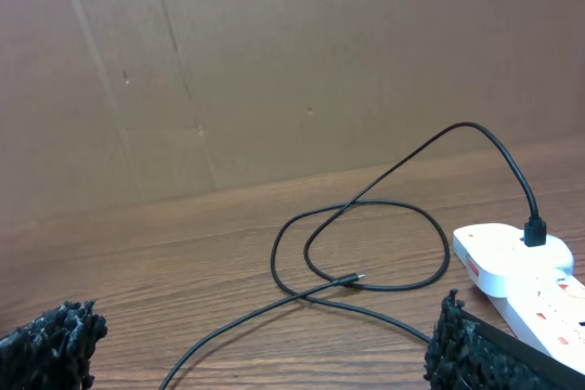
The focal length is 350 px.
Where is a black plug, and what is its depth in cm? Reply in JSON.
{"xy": [535, 225], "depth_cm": 27.2}
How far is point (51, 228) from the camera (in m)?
0.67
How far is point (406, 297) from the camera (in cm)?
33.3
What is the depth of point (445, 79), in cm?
55.0
